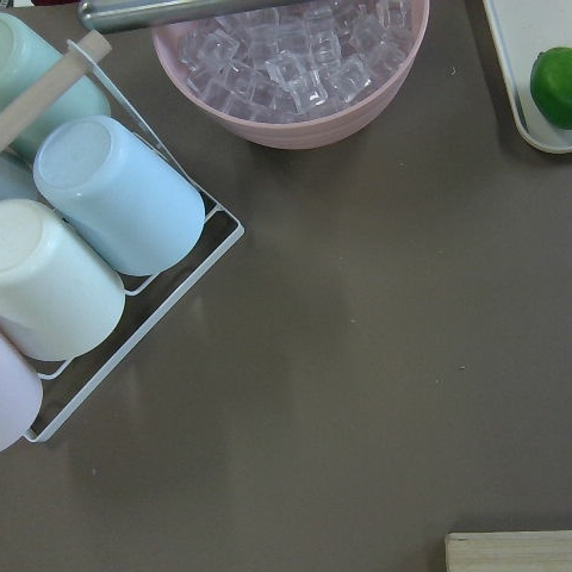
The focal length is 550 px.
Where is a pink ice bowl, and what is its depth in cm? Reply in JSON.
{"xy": [291, 58], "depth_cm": 41.7}
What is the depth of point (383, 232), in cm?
45.0
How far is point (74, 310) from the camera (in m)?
0.323
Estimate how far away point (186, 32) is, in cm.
41.7
